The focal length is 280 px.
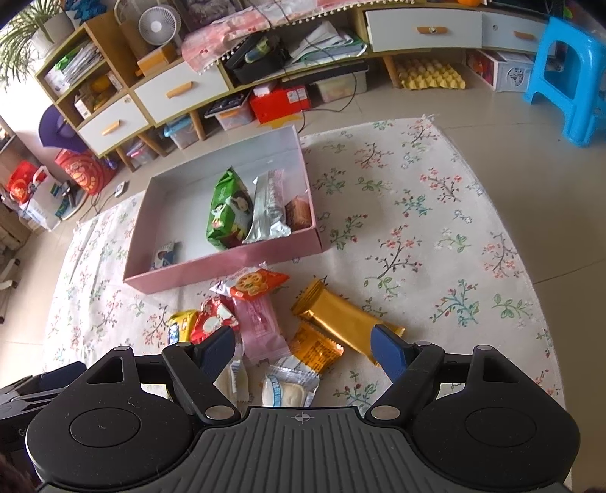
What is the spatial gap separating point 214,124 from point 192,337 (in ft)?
3.756

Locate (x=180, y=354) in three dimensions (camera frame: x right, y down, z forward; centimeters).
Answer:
(-4.0, 3.0, 8.3)

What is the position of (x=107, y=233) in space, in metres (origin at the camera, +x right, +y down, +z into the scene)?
(-0.365, -0.052, 0.433)

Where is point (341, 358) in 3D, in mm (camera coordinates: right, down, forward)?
(33, 85, 237)

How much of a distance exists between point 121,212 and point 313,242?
39.7 cm

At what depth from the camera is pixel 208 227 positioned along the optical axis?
290mm

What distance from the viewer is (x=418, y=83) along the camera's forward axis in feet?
2.958

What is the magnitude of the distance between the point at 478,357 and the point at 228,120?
1.205 metres

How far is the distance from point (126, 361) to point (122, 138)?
1.318 m

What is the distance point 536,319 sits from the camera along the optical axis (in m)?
0.192

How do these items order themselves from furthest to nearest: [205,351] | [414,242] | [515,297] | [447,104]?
[447,104], [414,242], [515,297], [205,351]

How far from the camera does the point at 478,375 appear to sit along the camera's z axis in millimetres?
65

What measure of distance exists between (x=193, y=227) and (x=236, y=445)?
1.186 feet

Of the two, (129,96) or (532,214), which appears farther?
(129,96)

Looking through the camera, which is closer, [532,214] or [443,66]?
[532,214]

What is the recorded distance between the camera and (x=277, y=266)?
11.90 inches

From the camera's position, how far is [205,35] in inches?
28.63

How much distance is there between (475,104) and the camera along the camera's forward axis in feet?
2.650

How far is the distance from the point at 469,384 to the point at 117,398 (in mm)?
91

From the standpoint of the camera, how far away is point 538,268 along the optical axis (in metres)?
0.492

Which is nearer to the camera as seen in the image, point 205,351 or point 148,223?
point 205,351

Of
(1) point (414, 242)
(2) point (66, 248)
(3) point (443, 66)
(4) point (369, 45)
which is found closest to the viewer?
(1) point (414, 242)

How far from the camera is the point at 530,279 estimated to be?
0.690 feet
